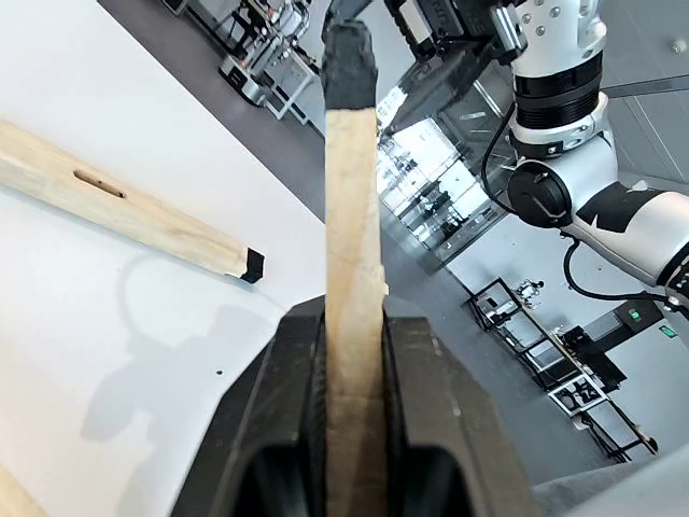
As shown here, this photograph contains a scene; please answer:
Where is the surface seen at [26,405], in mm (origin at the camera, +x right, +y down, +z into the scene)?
(-135, 51, 134)

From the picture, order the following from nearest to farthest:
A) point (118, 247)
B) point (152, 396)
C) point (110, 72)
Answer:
point (152, 396) < point (118, 247) < point (110, 72)

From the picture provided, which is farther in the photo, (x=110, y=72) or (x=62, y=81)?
(x=110, y=72)

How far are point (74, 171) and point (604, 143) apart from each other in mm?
418

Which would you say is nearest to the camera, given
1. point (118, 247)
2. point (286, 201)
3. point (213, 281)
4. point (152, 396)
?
point (152, 396)

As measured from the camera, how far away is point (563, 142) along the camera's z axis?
288mm

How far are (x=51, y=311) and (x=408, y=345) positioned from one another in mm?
191

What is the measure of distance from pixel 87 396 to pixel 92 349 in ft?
0.08

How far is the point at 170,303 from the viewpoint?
22.1cm

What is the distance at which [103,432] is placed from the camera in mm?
148

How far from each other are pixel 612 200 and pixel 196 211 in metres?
0.39

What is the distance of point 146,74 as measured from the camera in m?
0.42

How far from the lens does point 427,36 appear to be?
20.3 centimetres

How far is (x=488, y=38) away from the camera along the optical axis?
0.606 ft

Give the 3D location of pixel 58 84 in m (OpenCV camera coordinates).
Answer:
(-0.256, -0.173, 0.281)

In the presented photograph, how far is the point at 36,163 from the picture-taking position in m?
0.19

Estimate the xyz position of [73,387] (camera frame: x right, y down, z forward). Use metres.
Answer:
(-0.128, 0.048, 0.150)

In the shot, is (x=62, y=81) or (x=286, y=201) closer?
(x=62, y=81)

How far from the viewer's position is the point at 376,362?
0.07 metres

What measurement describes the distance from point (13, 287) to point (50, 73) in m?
0.24

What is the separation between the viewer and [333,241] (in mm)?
75

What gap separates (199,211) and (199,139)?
0.16m

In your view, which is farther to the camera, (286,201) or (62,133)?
(286,201)
